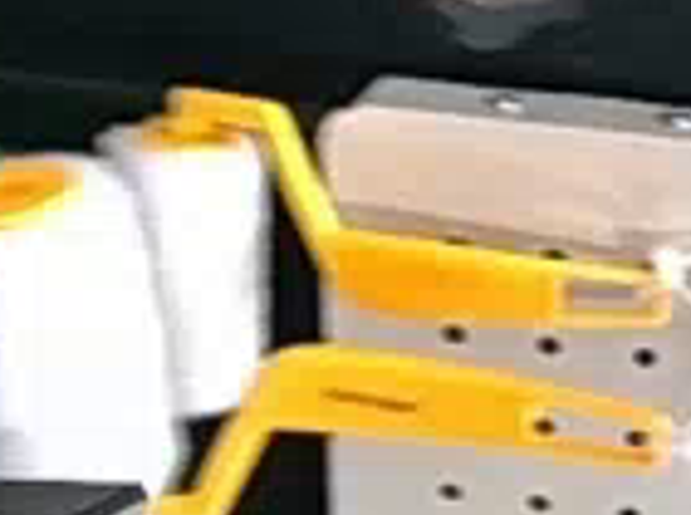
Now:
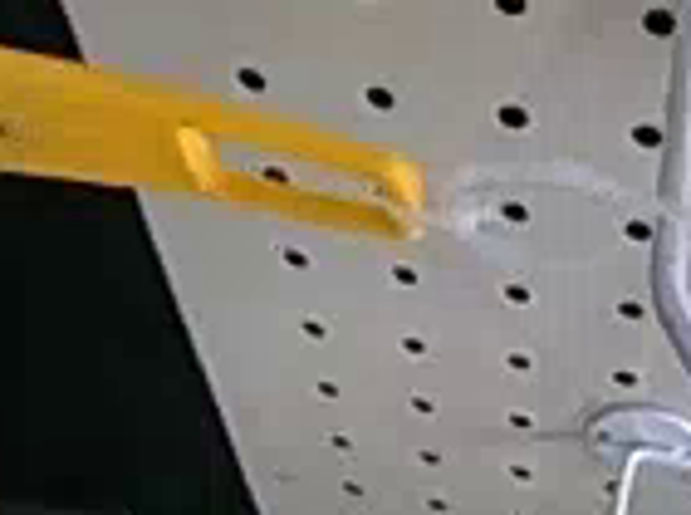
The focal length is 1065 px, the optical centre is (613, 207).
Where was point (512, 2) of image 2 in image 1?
[646, 357]
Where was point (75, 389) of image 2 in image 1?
out of view
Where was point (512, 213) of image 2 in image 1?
out of view
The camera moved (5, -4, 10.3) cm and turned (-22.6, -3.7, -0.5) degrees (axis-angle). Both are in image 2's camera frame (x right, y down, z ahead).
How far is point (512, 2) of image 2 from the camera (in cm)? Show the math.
Same point in image 1: (646, 357)
Lens distortion: small
Without the rotation = (646, 357) rotated by (22.6, 3.7, 0.5) degrees = (718, -70)
Disparity in x = 718 − 512 = 206 px
Pixels from centre = 718 − 613 = 105 px
Depth = (focal length × move right − pixels from centre × move ahead) ÷ disparity = (1065 × 5 − 105 × 10.3) ÷ 206 = (5325 − 1081.5) ÷ 206 = 4243.5 ÷ 206 = 20.6 cm
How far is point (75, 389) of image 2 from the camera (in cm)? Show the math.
Same point in image 1: out of view, so can't triangulate
Depth by eye ≈ 38.0 cm
